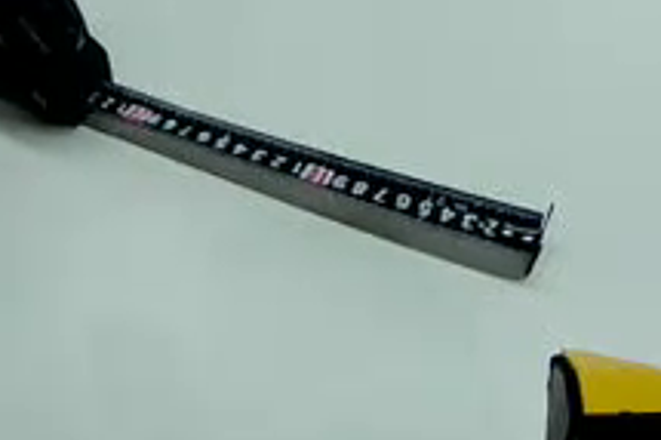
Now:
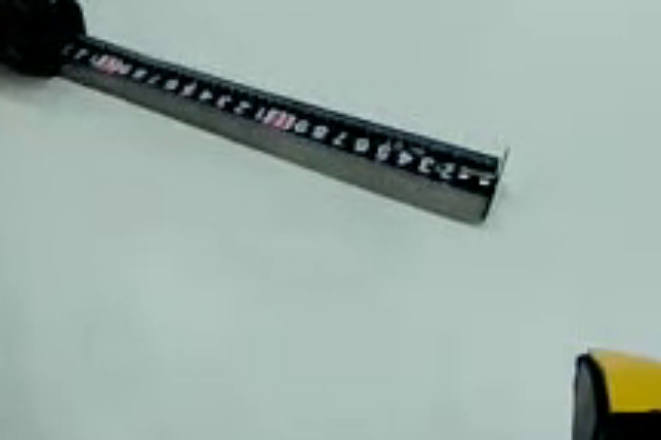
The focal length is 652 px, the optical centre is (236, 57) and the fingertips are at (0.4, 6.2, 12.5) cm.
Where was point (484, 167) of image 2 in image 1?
[528, 223]
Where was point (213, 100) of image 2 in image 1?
[247, 153]
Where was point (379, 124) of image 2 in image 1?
[421, 180]
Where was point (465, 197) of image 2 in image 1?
[509, 254]
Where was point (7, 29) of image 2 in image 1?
[31, 74]
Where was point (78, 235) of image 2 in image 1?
[106, 290]
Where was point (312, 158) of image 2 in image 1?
[350, 214]
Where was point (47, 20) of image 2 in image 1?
[73, 66]
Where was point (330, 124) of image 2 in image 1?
[370, 180]
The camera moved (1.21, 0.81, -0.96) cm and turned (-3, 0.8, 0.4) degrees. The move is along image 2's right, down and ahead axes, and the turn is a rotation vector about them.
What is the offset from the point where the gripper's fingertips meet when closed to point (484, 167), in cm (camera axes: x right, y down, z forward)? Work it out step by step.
In image 1: (528, 223)
Lens distortion: too large to triangulate
Depth: about 25.8 cm
Right of the camera: about 10.4 cm
Down from the camera: about 4.6 cm
From the fingertips = (right, down, depth) - fingertips = (10.4, 4.6, 25.8) - (0.4, 6.2, 12.5) = (10.0, -1.6, 13.3) cm
Between the fingers? no
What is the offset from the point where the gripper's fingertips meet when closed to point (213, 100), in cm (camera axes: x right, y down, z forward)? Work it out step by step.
In image 1: (247, 153)
Lens distortion: small
Corrected for the turn = (247, 153) rotated by (3, -0.8, -0.4) degrees = (238, 118)
Disparity in x = 238 - 213 = 25 px
Pixels from centre = 238 - 236 = 2 px
Depth = (focal length * move right - pixels from centre * move ahead) / disparity = (652 * 1.21 - 2 * (-0.96)) / 25 = (788.92 - (-1.92)) / 25 = 790.84 / 25 = 31.6 cm
Right of the camera = (x - centre x) * depth / focal length = (213 - 236) * 31.6 / 652 = -1.1 cm
Down from the camera = (y - centre y) * depth / focal length = (100 - 57) * 31.6 / 652 = 2.1 cm
From the fingertips = (right, down, depth) - fingertips = (-1.1, 2.1, 31.6) - (0.4, 6.2, 12.5) = (-1.5, -4.1, 19.1) cm
Between the fingers? no
